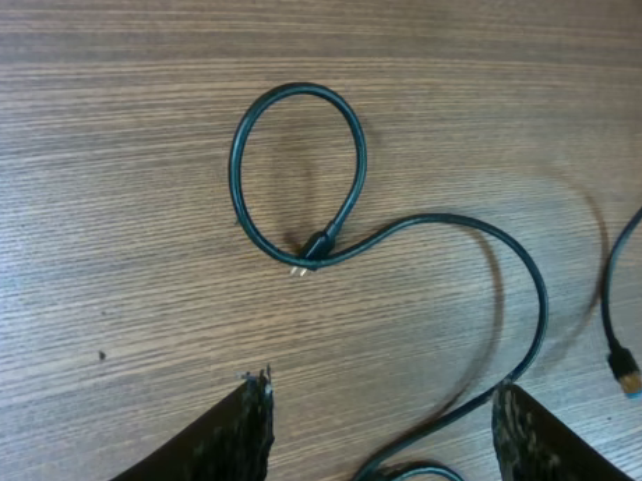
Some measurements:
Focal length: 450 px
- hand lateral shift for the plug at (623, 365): 16.5 centimetres to the right
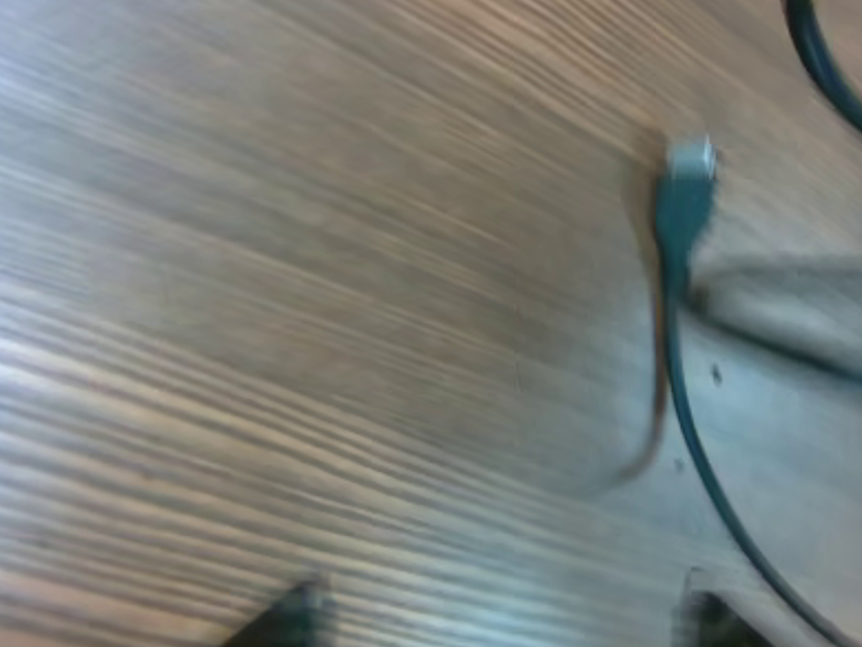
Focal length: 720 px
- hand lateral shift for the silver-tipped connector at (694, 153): 6.4 centimetres to the right
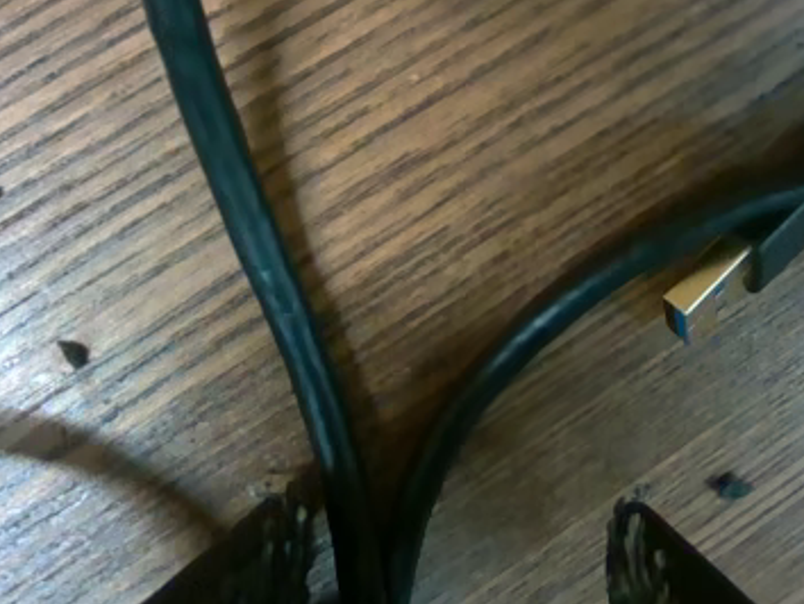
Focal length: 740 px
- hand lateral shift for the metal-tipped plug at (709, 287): 3.4 centimetres to the right
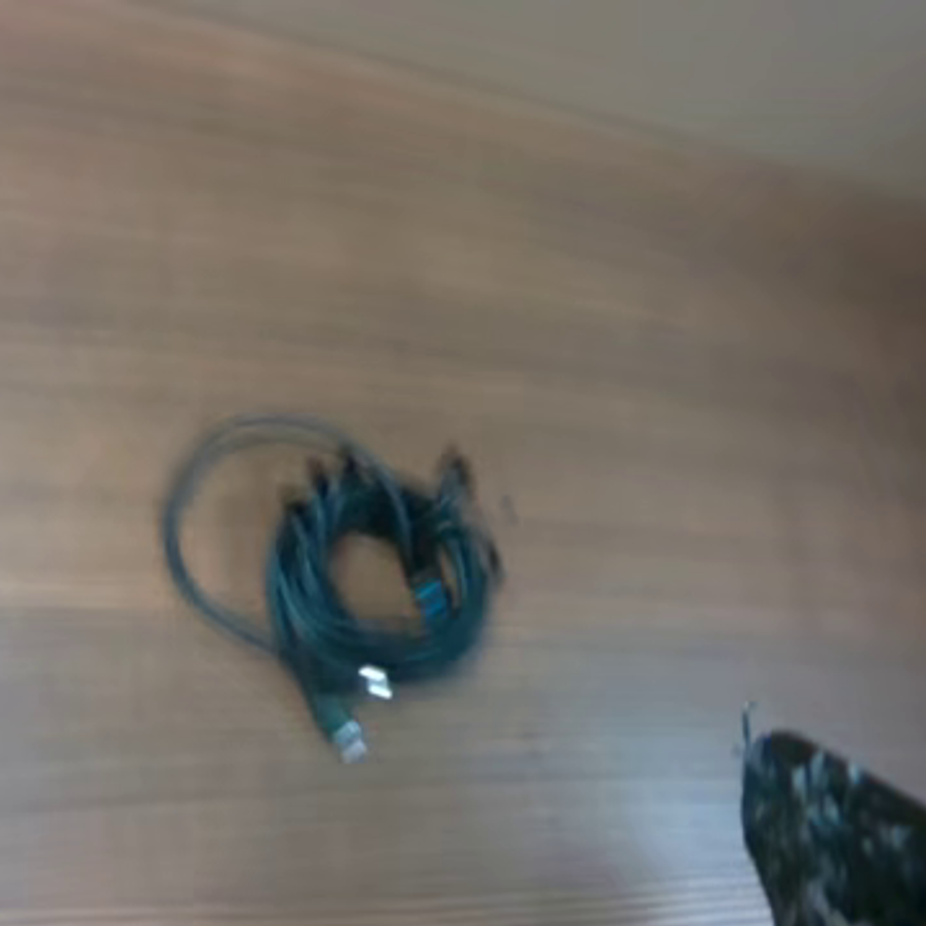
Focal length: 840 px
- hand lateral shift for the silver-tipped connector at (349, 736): 0.5 centimetres to the left
